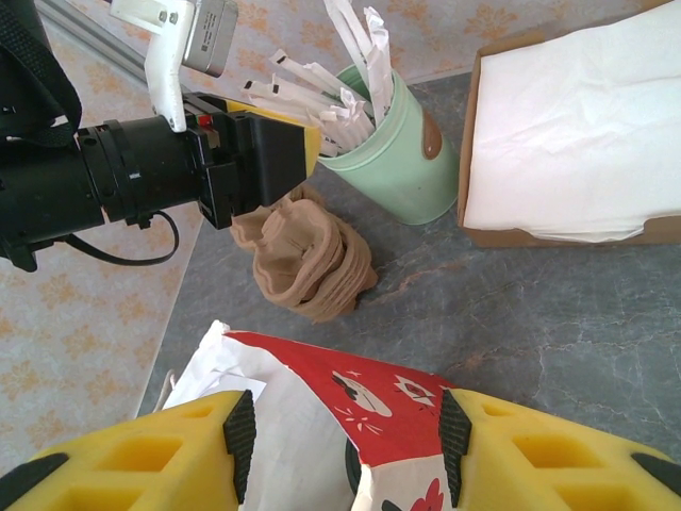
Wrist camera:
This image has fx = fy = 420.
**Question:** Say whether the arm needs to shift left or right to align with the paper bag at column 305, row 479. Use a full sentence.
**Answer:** Aligning the TCP with the paper bag at column 305, row 479 requires a shift to the left.

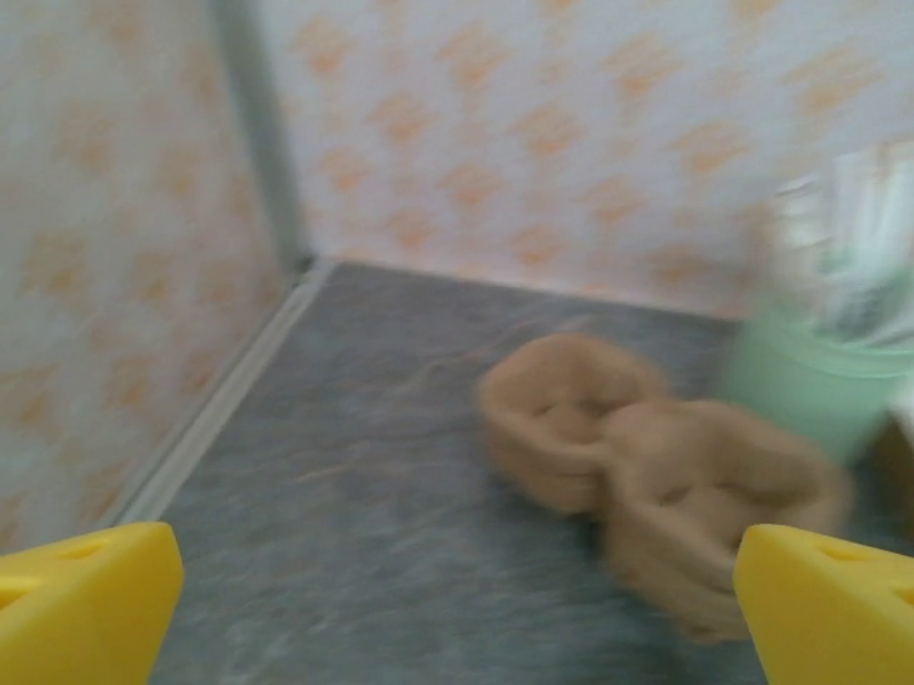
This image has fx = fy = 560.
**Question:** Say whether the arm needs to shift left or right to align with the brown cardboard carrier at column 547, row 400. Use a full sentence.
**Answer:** Aligning the TCP with the brown cardboard carrier at column 547, row 400 requires a shift to the right.

